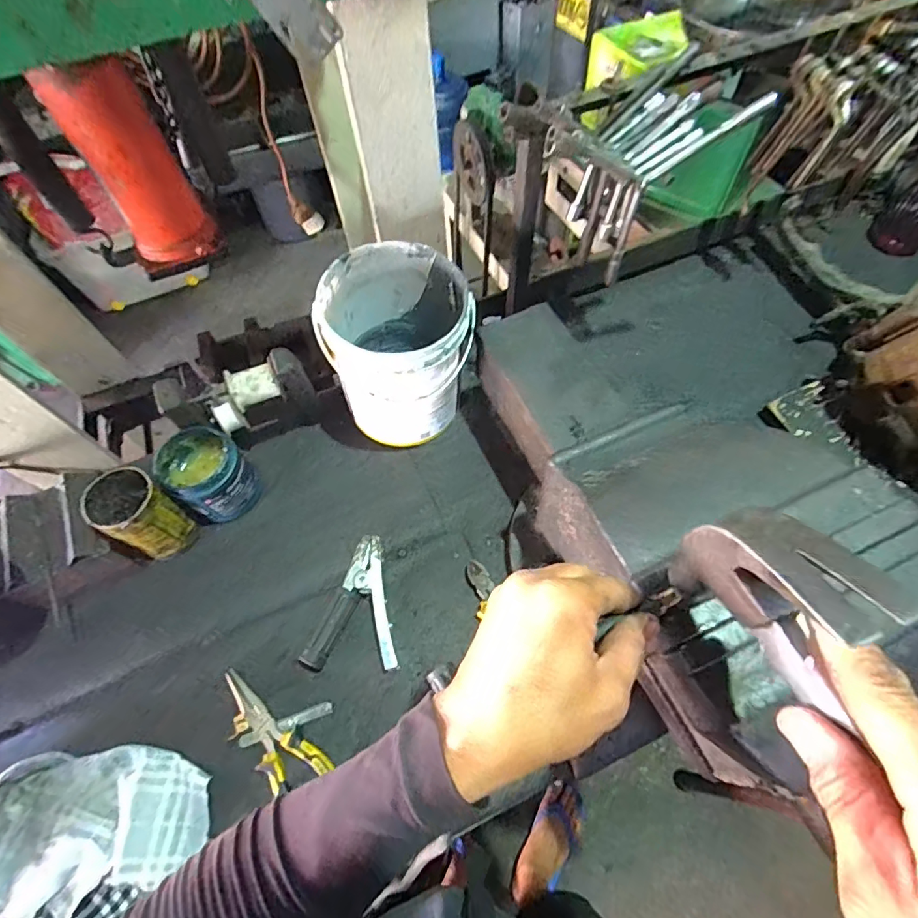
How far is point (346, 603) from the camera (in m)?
0.55
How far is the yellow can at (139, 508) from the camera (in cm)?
58.5
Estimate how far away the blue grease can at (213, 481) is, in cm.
61.4
